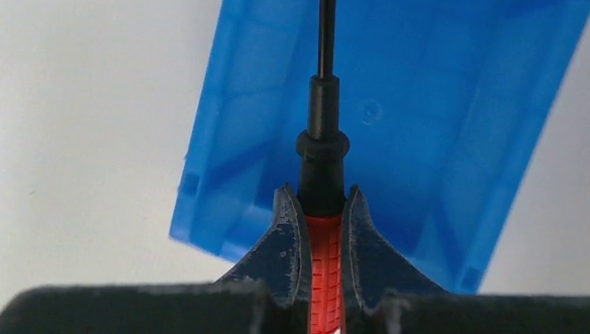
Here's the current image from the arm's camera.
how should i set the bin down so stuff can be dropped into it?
flat, with its open side up
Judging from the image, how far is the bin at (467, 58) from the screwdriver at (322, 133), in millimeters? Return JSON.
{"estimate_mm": 195}
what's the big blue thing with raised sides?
a plastic bin
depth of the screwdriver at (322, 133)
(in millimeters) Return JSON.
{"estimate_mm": 120}
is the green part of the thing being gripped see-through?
it's not green, it's red
